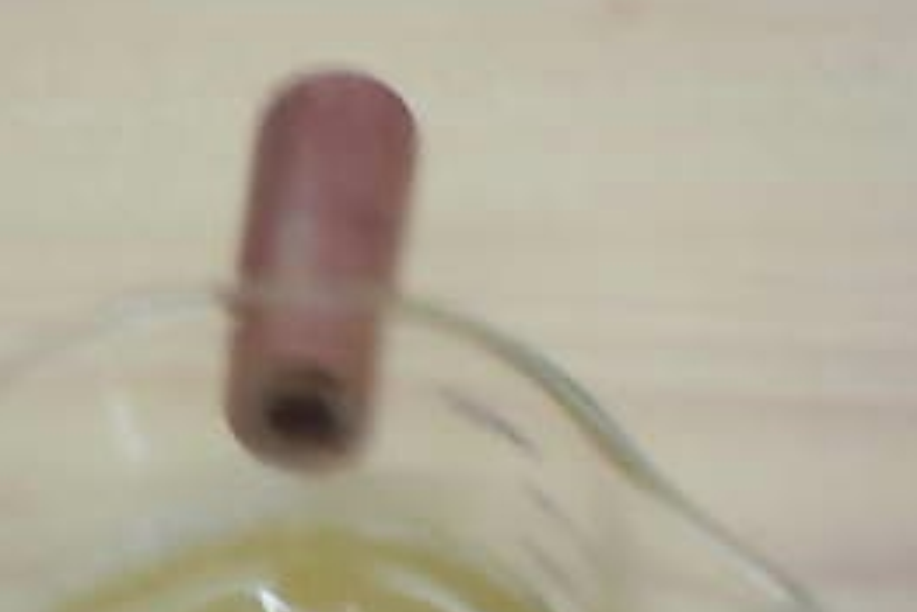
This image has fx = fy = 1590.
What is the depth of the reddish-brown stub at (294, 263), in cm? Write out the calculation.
Actual size ≈ 1.5 cm
Endpoints: (239, 254), (394, 280)
Size in pixels = √((394 − 239)² + (280 − 254)²) = 157 px
Distance from the camera = focal length × actual size ÷ size in pixels = 1590 × 1.5 ÷ 157 = 15.2 cm
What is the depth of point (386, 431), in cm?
19.7
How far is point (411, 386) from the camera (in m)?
0.202
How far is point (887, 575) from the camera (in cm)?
17.5
